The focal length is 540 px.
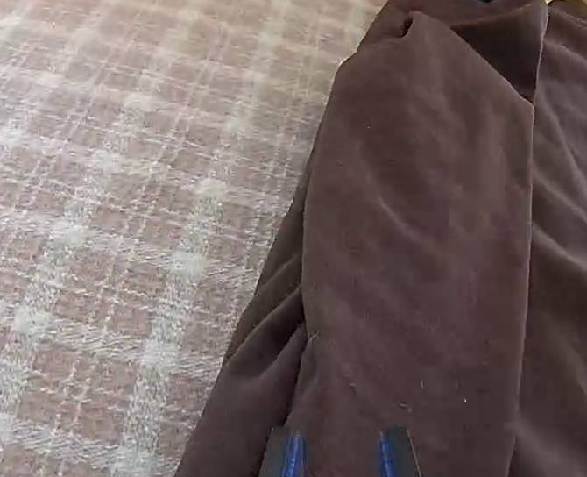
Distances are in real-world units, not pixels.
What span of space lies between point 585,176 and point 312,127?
0.163m

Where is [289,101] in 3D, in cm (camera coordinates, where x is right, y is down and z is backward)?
(-0.2, -6.2, -24.0)

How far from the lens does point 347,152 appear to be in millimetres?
200

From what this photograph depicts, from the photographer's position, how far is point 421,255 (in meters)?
0.179

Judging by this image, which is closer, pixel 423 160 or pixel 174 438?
pixel 174 438

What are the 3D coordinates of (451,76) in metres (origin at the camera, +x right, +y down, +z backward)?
(0.072, -0.077, -0.239)

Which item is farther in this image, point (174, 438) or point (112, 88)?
point (112, 88)

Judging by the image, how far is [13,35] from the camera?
0.718 ft

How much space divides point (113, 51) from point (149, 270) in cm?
11.6

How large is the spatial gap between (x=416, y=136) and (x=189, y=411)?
0.439ft

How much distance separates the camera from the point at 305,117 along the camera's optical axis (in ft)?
0.777

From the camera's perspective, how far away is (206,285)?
0.179m

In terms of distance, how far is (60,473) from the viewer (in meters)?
0.133

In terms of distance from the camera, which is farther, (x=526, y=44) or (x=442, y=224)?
(x=526, y=44)

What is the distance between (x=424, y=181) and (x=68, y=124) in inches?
5.51

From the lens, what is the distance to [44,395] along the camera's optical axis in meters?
0.144

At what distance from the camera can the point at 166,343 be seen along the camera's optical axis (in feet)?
0.537

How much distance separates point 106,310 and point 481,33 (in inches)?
9.41

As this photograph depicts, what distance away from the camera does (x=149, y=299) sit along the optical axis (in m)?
0.170

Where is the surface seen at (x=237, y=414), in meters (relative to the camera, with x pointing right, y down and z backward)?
(-0.016, 0.048, -0.144)

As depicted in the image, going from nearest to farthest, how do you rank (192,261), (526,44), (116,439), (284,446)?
1. (284,446)
2. (116,439)
3. (192,261)
4. (526,44)

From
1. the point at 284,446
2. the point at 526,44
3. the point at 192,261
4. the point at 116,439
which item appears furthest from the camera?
the point at 526,44
